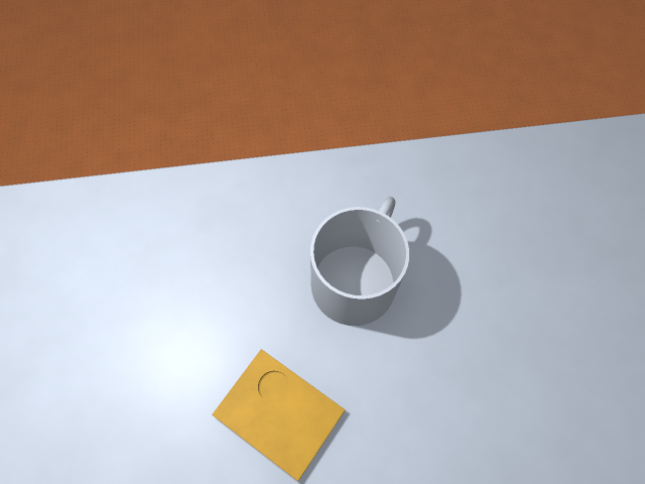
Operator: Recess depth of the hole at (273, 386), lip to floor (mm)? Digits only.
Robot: 3
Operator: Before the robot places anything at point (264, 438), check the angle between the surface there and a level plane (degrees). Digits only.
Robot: 0
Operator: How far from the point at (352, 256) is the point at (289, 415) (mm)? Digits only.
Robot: 178
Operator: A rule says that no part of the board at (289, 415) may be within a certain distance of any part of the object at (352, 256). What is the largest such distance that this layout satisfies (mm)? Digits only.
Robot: 67
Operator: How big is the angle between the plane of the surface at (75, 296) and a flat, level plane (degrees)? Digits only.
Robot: 0
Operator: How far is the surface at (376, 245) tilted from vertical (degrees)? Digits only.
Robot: 0
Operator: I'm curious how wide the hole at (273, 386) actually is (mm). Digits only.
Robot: 30
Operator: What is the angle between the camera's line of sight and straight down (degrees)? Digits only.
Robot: 23
